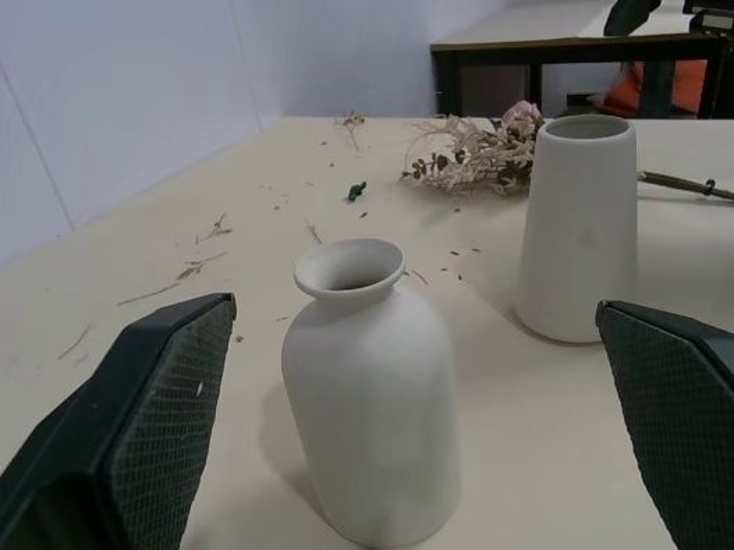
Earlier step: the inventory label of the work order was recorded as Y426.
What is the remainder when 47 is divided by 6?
The remainder is 5.
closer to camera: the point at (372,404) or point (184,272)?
point at (372,404)
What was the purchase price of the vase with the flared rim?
The price of that vase cannot be determined from the photo.
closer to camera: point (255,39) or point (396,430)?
point (396,430)
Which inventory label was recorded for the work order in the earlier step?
The recorded inventory label was Y426.
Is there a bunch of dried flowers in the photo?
Yes, there is.
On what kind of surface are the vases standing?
They are standing on a pale, cream-coloured tabletop.
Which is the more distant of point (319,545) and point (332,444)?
point (319,545)
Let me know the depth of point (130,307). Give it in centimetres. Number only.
48.1
